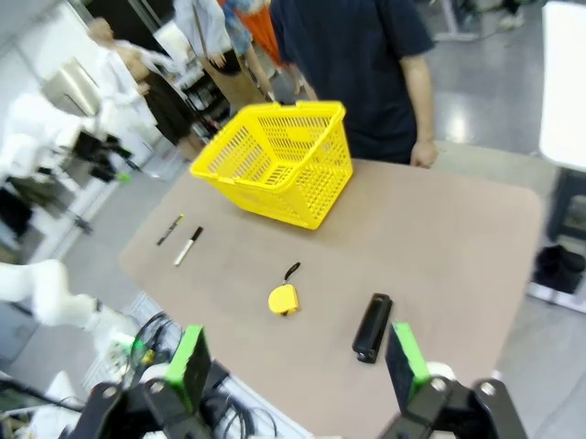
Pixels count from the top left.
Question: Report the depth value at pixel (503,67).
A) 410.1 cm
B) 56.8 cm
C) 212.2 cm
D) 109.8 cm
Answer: C) 212.2 cm

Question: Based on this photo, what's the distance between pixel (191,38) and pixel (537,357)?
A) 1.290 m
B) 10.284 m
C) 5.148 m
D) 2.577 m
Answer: D) 2.577 m

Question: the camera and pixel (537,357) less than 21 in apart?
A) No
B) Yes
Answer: A) No

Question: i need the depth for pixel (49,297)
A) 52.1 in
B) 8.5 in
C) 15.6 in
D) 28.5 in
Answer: D) 28.5 in

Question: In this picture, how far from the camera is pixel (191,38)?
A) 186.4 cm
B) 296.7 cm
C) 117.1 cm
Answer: A) 186.4 cm

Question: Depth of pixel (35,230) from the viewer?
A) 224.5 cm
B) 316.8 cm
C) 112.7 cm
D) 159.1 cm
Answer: B) 316.8 cm

